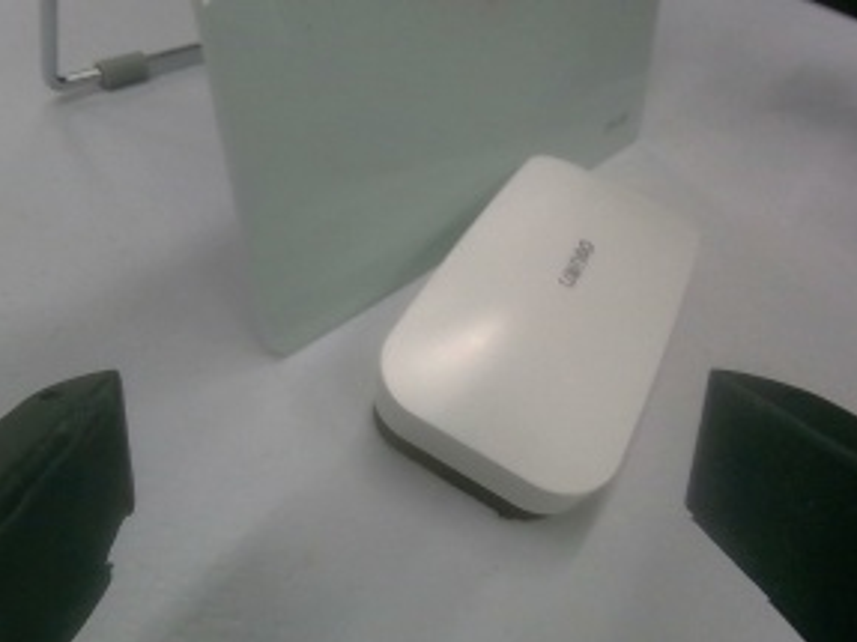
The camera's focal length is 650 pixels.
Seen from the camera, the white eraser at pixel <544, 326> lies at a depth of 6.7 inches.
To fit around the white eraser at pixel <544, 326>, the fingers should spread 2.4 inches.
